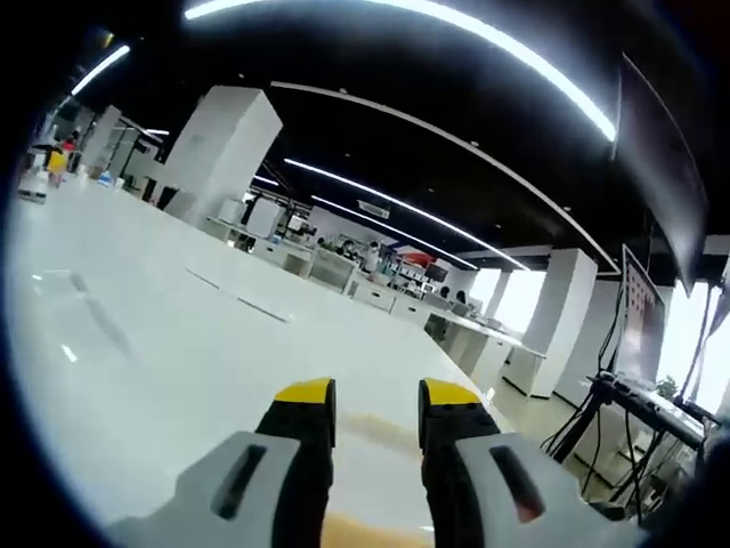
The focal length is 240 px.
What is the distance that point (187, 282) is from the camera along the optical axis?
1.169 ft

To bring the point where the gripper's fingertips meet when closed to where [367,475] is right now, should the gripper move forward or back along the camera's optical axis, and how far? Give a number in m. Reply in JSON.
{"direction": "forward", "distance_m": 0.023}

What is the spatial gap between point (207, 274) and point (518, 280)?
5.58 meters

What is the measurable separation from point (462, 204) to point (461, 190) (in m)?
0.49

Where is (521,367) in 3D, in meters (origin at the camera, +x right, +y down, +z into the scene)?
(2.386, 1.464, 3.248)

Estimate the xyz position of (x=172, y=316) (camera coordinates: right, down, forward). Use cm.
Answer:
(-27.1, 5.1, 23.0)

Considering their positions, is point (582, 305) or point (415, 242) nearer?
point (582, 305)

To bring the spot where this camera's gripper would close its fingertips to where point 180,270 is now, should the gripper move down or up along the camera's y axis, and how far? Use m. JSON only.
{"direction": "up", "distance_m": 0.073}

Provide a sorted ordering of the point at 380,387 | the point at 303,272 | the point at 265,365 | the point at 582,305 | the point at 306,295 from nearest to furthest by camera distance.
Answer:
the point at 265,365 → the point at 380,387 → the point at 306,295 → the point at 303,272 → the point at 582,305

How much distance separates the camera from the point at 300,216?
14.808 feet

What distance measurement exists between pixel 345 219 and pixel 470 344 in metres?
3.21

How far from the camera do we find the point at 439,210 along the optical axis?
446.5 centimetres

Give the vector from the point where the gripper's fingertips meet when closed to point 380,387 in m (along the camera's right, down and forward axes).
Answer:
(-0.006, 0.107, 0.204)

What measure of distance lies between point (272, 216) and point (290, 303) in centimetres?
218.2

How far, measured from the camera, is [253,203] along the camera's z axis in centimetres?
258.9

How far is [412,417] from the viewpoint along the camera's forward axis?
0.904ft

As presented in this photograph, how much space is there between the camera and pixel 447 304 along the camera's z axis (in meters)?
3.84

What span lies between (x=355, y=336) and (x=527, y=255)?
4.81 meters

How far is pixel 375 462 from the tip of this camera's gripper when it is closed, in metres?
0.12

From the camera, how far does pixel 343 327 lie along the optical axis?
1.886 ft

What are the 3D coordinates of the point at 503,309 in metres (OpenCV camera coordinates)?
(2.843, 0.714, 4.845)

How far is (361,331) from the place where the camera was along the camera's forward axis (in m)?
0.59

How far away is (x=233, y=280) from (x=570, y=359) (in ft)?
16.08

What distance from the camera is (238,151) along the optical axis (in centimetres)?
253.3

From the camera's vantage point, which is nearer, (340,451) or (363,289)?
(340,451)

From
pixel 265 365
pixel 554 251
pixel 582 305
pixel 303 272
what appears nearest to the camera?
pixel 265 365

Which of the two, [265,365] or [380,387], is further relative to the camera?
[380,387]
